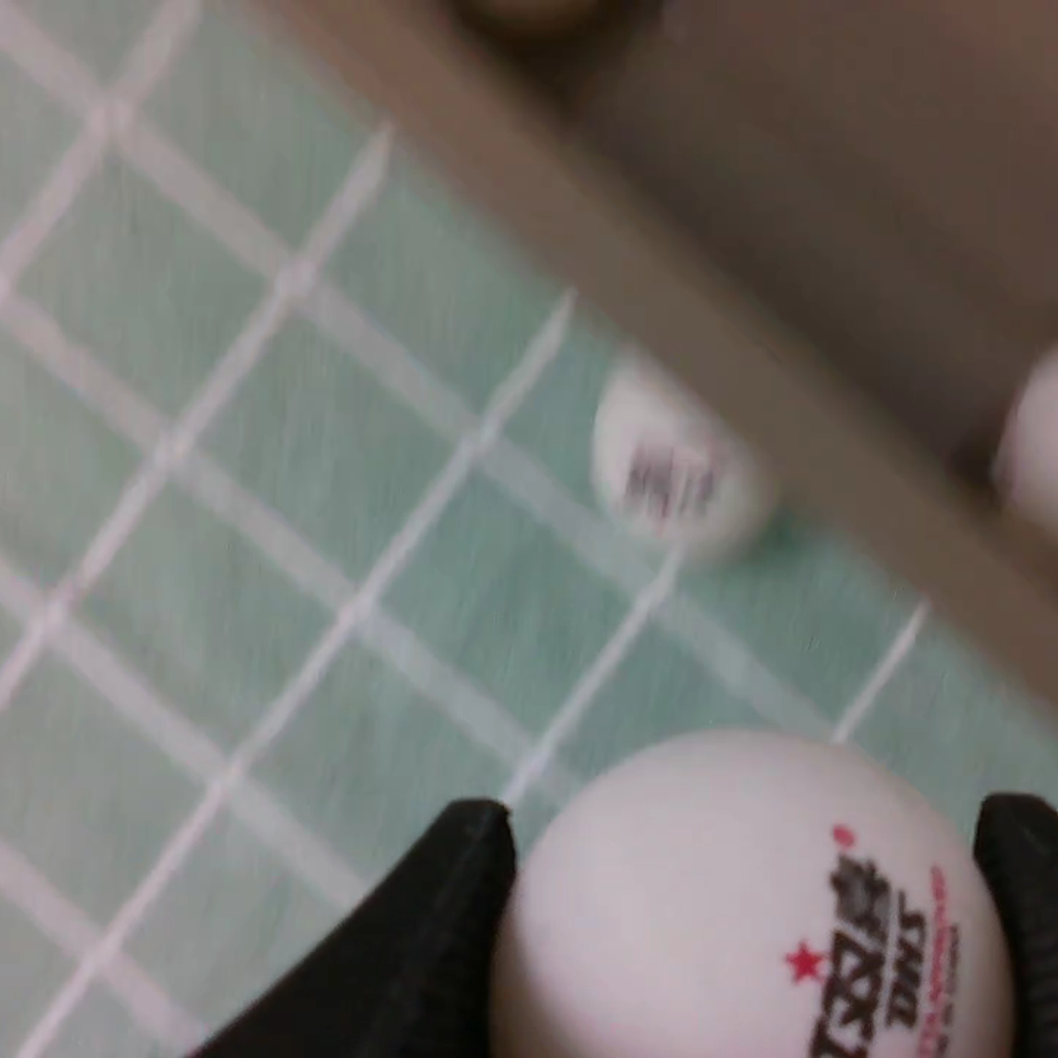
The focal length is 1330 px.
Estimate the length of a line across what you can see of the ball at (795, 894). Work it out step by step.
Actual size ~ 3.7 cm
Edge pixels: (512, 894), (988, 894)
Size in the image = 988 - 512 = 476 px
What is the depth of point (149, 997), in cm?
26.7
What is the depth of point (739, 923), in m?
0.094
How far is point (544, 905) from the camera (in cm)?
10.0
